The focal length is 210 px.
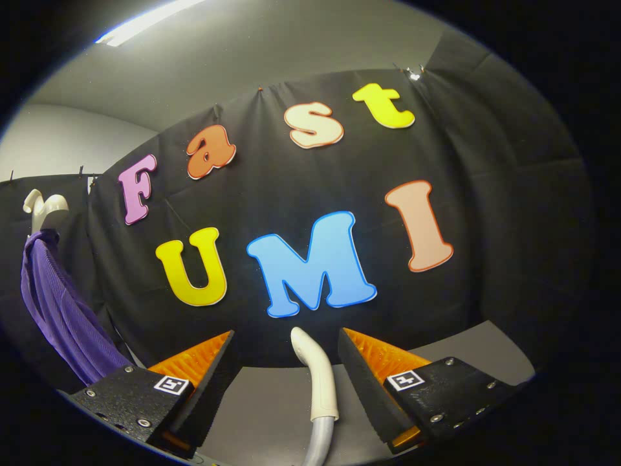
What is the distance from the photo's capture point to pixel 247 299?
65.1 centimetres

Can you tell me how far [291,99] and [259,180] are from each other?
0.41 m

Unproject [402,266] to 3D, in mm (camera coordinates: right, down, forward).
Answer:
(273, 111, 580)

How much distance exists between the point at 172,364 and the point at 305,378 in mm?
305

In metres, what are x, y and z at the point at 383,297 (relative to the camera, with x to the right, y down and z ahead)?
(0.222, 0.216, 0.584)

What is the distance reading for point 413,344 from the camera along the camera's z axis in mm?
548

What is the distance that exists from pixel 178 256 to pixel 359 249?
64.8 centimetres

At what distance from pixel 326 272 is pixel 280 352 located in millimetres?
370

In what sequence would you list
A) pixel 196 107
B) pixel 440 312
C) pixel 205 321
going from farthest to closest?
pixel 196 107
pixel 205 321
pixel 440 312

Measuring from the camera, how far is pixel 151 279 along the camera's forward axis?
27.13 inches

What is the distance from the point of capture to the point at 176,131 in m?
0.72

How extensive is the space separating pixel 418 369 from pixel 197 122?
106.3cm

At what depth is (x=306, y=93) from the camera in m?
0.66

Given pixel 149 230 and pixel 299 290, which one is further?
pixel 149 230

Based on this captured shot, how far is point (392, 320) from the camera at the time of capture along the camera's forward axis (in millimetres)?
573

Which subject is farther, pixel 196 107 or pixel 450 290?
pixel 196 107

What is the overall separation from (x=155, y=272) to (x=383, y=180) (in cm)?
93.6

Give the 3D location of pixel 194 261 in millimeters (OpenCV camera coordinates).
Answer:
(-420, 119, 683)

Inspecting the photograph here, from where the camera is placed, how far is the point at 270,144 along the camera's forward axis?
672 millimetres

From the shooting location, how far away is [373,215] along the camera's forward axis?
1.975ft

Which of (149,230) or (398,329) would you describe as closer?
(398,329)

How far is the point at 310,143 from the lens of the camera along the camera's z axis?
0.65 metres

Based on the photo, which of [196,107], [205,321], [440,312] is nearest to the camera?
[440,312]
